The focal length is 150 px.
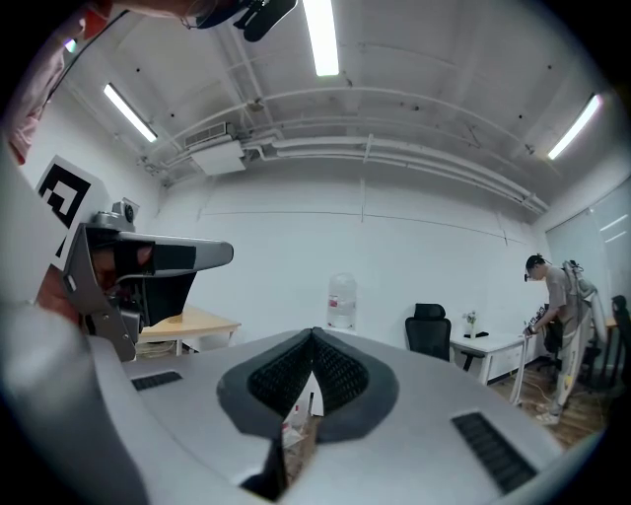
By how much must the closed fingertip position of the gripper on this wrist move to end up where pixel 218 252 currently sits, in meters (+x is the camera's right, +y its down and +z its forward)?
(-0.087, -0.057, 0.021)

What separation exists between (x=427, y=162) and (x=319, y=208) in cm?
141.9

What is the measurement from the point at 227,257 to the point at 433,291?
184.6cm

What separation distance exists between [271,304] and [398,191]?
2.100 meters

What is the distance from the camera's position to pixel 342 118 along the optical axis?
141.5cm

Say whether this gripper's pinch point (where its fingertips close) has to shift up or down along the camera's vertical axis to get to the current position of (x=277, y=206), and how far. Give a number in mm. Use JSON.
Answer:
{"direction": "up", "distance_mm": 710}

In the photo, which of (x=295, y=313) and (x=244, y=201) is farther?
(x=244, y=201)

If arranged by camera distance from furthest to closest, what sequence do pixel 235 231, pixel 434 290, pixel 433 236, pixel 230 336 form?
pixel 235 231 → pixel 433 236 → pixel 434 290 → pixel 230 336

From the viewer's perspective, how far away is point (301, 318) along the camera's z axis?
1.446 m

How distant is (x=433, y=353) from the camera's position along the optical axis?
1015 millimetres

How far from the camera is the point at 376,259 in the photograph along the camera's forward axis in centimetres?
152.1

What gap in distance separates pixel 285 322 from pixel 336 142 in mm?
1991

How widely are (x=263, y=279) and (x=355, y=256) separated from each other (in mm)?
1042

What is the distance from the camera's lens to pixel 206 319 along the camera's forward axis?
109.5cm

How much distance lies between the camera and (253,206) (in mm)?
1928

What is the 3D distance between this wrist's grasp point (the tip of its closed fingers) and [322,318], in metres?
1.433

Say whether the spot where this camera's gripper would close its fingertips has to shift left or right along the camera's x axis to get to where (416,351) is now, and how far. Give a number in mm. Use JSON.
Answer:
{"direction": "right", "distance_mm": 910}

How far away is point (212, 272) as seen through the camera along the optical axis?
1.711 m

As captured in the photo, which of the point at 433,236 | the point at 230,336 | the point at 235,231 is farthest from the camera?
the point at 235,231

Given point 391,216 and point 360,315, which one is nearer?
point 360,315

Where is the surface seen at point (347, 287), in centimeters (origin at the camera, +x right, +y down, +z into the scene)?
(26.9, 27.3, 126.9)

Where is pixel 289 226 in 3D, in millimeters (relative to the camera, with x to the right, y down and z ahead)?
(-332, -363, 1762)

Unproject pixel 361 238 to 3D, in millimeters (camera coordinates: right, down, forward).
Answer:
(496, -202, 1609)

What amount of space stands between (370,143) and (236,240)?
77.15 inches

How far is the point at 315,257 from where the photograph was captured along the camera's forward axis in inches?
63.30

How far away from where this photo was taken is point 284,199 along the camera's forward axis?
189.5 cm

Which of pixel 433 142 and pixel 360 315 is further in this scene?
pixel 433 142
